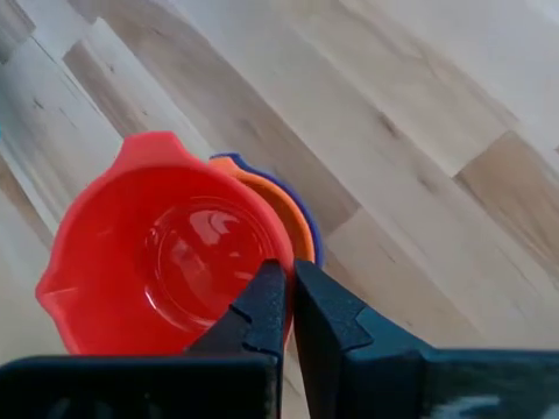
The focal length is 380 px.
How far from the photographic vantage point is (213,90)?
24.6 centimetres

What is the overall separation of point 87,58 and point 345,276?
0.241 m

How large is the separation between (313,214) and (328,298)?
14.8 centimetres

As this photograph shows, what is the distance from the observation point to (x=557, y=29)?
0.205 meters

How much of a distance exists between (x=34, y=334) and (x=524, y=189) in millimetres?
331

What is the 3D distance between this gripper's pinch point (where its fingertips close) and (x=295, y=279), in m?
0.016

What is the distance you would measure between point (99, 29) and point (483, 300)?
30.9 centimetres

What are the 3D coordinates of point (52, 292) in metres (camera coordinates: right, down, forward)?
(-0.071, 0.026, 0.112)

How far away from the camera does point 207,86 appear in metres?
0.247

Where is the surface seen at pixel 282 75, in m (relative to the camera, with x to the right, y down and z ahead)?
(0.001, -0.084, 0.237)

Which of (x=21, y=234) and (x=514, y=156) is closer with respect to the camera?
(x=514, y=156)

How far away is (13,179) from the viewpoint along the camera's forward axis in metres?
0.280

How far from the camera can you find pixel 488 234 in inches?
8.07

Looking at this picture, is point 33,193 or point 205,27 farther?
point 33,193

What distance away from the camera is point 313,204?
8.91 inches

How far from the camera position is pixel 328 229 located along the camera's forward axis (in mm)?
224

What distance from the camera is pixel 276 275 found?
0.092m

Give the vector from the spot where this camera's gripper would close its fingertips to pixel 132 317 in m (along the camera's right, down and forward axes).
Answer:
(-0.054, 0.019, 0.018)

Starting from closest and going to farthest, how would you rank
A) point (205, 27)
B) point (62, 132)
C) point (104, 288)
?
point (104, 288)
point (205, 27)
point (62, 132)

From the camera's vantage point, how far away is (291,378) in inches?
8.78

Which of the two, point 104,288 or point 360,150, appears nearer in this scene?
point 104,288

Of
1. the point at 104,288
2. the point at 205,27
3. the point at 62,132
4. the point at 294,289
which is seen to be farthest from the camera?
the point at 62,132

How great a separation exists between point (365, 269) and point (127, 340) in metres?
0.138

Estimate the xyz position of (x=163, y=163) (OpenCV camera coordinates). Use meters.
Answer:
(-0.034, -0.014, 0.110)

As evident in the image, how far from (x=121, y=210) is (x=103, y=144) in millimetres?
165

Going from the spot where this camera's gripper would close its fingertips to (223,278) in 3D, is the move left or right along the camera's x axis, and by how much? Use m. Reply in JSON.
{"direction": "left", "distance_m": 0.023}

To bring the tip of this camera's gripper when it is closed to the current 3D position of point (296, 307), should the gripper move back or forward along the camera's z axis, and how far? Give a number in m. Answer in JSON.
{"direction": "back", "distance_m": 0.019}
